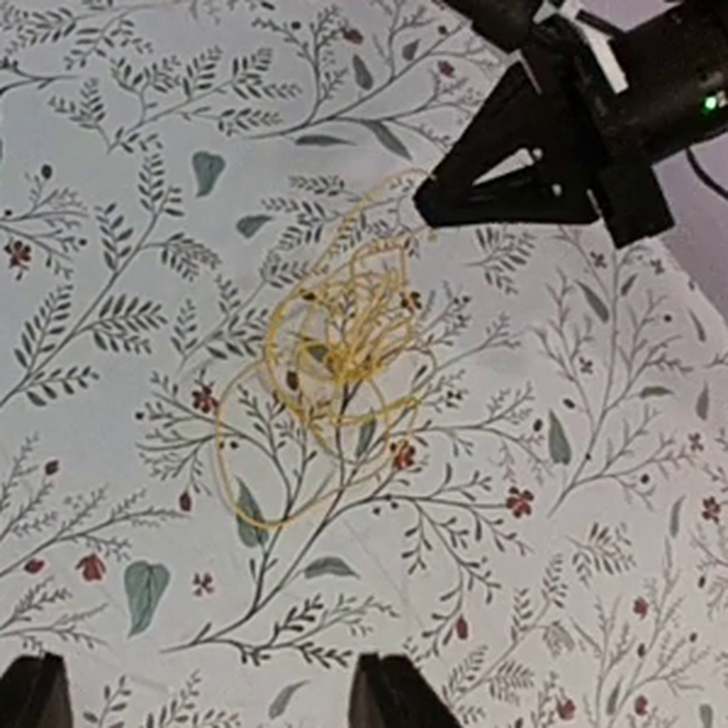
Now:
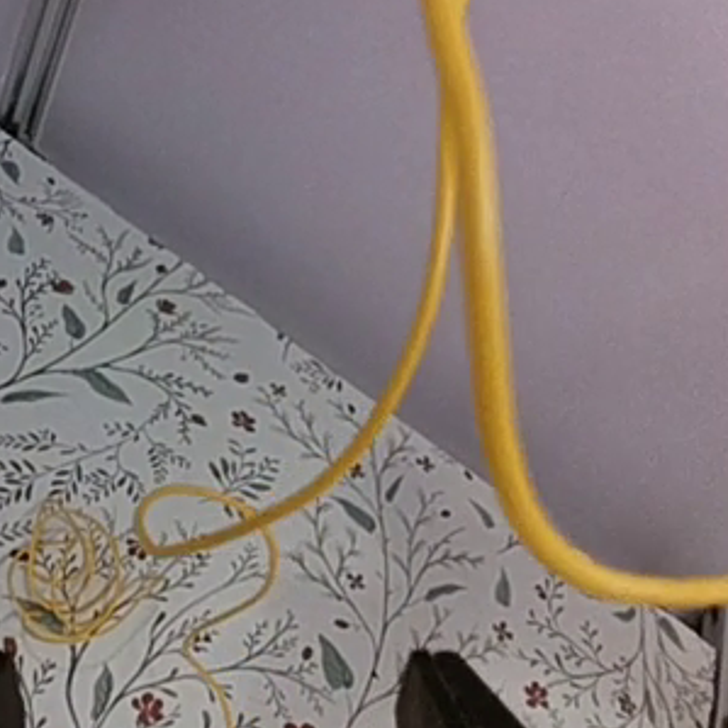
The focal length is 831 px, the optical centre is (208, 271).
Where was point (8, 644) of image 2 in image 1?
[291, 377]
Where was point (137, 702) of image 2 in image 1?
[394, 447]
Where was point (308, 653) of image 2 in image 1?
[538, 425]
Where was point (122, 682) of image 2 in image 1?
[384, 427]
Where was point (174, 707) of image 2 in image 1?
[423, 455]
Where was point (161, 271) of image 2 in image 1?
[443, 32]
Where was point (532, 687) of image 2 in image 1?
[709, 501]
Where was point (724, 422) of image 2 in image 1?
out of view
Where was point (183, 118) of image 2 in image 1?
out of view
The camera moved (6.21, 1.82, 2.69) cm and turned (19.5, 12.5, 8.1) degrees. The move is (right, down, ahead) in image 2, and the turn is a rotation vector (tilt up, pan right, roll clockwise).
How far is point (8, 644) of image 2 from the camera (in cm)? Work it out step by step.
Match in image 1: (291, 377)
Lens distortion: too large to triangulate
Estimated depth ≈ 34.1 cm
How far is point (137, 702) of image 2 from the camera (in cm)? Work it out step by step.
Match in image 1: (394, 447)
Lens distortion: too large to triangulate
Estimated depth ≈ 34.1 cm
